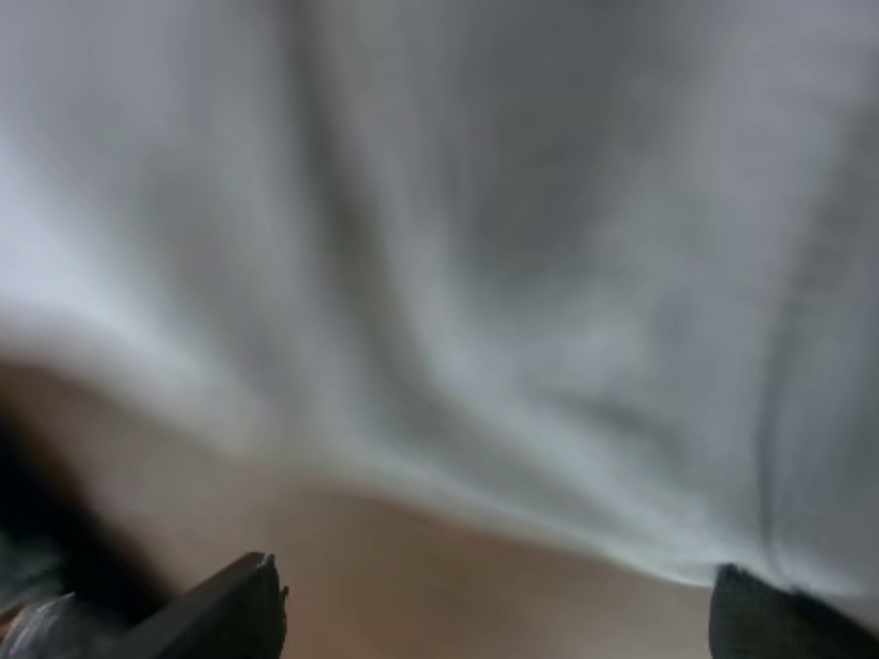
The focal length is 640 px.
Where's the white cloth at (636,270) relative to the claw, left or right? right
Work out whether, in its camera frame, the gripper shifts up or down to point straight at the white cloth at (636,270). up
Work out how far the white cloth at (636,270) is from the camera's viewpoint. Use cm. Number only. 9
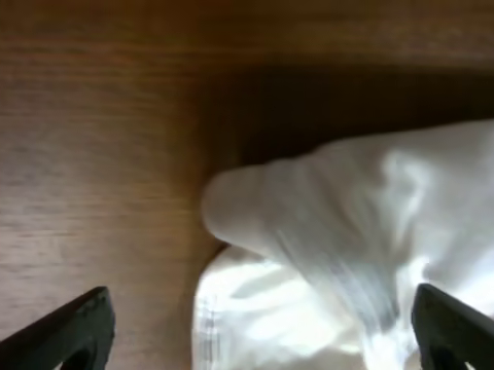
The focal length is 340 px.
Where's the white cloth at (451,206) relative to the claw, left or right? right
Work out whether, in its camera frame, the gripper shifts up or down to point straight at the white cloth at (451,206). up
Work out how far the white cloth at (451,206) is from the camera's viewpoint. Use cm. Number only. 11
